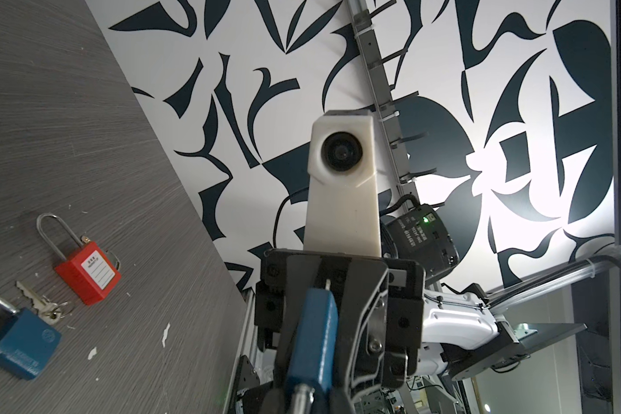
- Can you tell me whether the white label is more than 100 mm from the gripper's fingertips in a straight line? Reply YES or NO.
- YES
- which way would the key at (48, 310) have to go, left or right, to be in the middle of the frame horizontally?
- right
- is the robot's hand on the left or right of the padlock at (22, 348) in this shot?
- right
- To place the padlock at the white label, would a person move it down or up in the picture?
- up
